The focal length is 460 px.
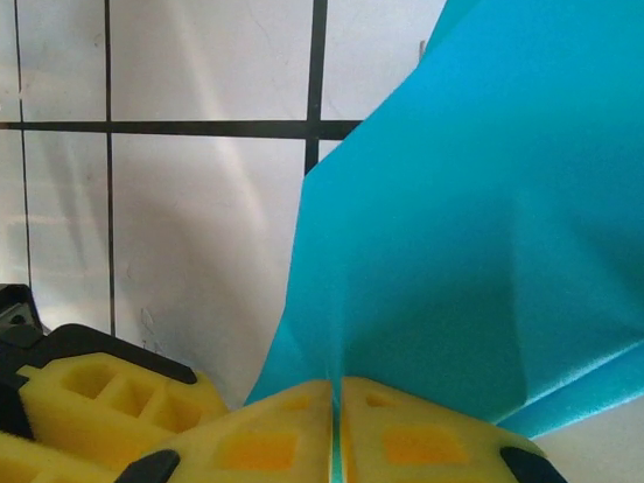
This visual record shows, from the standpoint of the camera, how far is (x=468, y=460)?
0.06 meters

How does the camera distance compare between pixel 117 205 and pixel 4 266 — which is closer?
pixel 117 205

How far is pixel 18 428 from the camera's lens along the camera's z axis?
4.19 inches

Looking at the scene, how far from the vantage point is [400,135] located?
7.5 cm

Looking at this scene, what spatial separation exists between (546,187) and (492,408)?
36mm

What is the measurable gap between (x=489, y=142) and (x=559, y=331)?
0.03m

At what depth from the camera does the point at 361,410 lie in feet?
0.25

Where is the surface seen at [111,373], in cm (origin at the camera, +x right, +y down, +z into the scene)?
(-5.3, 3.3, 11.6)

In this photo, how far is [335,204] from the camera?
0.09 metres

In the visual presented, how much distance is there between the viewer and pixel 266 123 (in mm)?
107

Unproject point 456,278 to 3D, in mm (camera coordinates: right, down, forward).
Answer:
(21, 6, 71)

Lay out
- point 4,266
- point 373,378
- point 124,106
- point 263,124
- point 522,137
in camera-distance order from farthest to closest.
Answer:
point 4,266, point 124,106, point 263,124, point 373,378, point 522,137

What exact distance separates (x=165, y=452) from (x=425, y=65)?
0.228ft

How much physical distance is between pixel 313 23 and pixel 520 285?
66 millimetres

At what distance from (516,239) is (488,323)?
14 millimetres

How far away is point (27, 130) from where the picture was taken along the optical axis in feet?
0.73

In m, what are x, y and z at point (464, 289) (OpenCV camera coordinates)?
(0.022, 0.007, 0.071)

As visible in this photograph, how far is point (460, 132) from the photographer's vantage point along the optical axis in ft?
0.22

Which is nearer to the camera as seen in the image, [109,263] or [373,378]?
[373,378]

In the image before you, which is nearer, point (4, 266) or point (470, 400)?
point (470, 400)

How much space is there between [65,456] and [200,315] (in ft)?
0.16

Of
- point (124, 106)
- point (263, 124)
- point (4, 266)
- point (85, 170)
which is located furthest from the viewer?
point (4, 266)

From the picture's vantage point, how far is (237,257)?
0.391ft
